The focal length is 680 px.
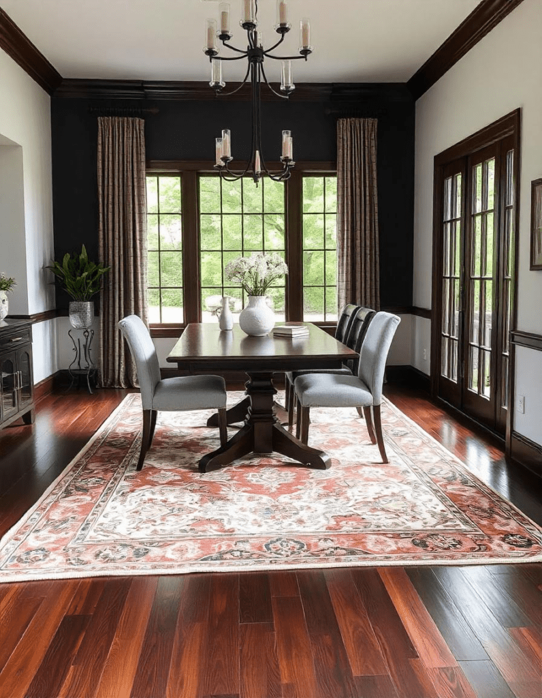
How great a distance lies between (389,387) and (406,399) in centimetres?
66

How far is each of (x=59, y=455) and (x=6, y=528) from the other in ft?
4.30

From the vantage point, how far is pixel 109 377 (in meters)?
7.13

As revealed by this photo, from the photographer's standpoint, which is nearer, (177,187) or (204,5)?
(204,5)

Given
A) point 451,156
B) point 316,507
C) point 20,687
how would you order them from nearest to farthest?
point 20,687, point 316,507, point 451,156

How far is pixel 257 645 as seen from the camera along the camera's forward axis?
2.20 m

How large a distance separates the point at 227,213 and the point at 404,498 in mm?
4508

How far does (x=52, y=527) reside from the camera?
320 cm

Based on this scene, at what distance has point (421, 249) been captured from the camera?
6.96 metres

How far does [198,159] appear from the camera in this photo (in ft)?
23.3

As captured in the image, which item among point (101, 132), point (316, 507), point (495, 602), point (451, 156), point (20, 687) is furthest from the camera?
point (101, 132)

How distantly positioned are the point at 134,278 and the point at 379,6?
3500mm

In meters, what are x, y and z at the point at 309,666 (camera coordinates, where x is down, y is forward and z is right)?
(0.97, 2.08, 0.12)

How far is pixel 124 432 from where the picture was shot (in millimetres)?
5164

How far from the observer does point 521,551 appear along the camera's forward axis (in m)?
2.87

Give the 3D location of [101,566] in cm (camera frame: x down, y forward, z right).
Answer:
(88, 277, -69)

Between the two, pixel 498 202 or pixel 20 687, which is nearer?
pixel 20 687

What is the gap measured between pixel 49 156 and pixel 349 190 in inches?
122

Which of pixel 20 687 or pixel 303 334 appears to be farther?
pixel 303 334

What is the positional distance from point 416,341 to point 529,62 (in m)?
3.45

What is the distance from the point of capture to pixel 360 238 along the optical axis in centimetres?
713

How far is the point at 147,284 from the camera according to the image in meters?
7.11

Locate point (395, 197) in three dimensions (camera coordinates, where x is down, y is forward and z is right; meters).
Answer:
(-1.61, 7.25, 1.33)
